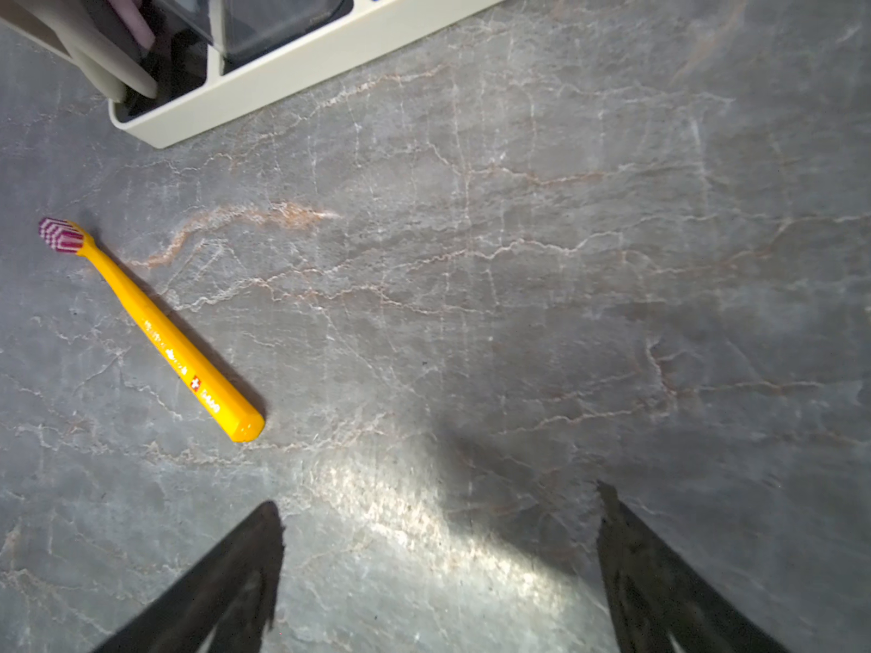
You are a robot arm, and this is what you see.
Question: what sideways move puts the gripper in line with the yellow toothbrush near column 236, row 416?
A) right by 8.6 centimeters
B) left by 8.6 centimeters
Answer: B

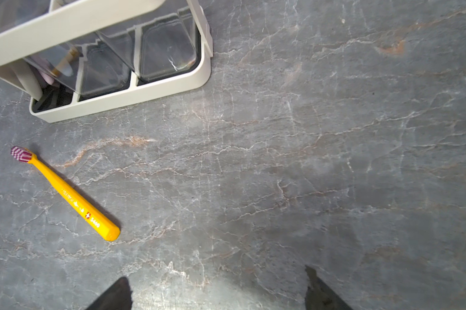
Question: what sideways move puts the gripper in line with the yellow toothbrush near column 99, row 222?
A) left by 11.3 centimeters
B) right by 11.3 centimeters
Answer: A

